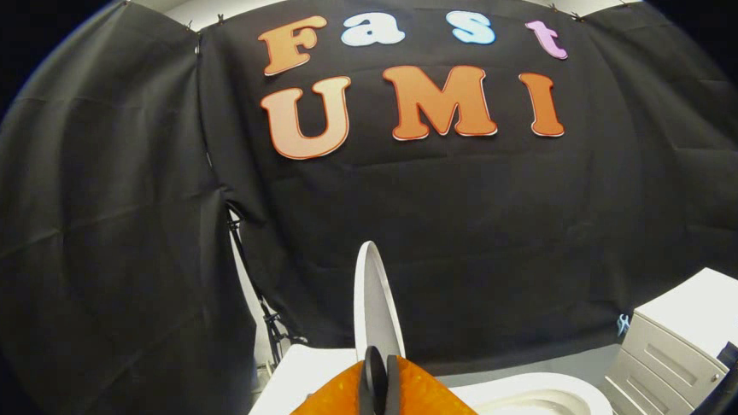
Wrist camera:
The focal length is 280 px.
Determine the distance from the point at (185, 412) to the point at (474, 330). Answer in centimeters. about 121.3 cm
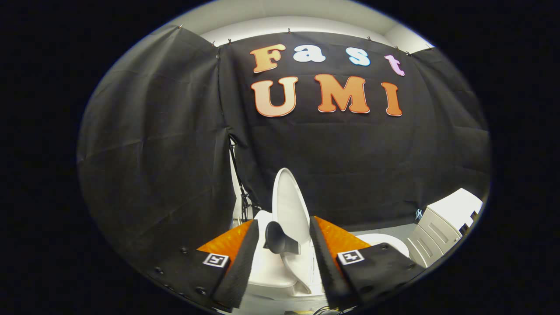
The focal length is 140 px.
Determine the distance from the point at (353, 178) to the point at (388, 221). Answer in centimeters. about 79.7 cm
